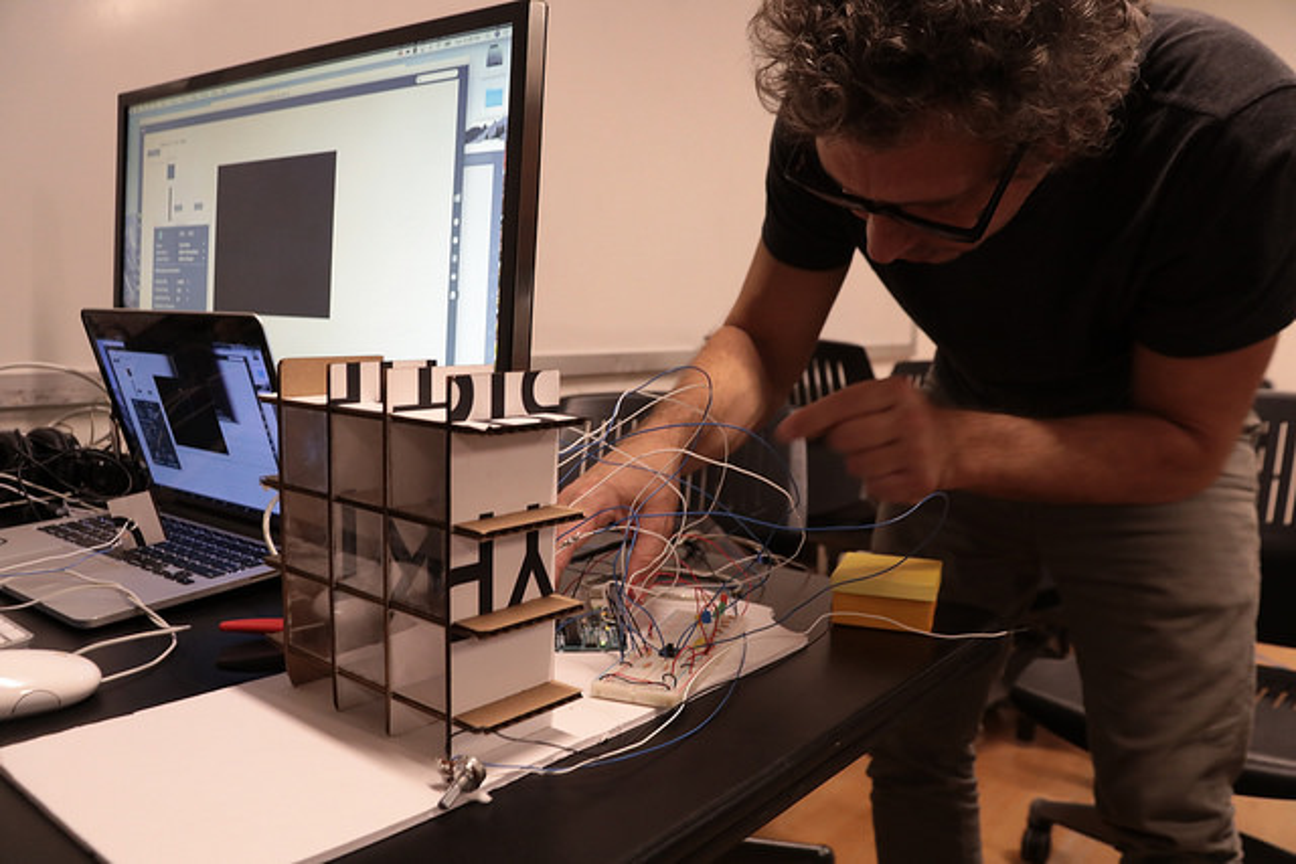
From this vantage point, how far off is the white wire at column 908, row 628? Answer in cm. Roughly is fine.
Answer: 96 cm.
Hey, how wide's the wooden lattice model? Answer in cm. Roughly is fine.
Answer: Best guess: 18 cm.
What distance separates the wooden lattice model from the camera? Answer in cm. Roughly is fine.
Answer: Around 74 cm.
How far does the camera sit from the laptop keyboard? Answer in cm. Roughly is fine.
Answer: It's roughly 108 cm from the lens.
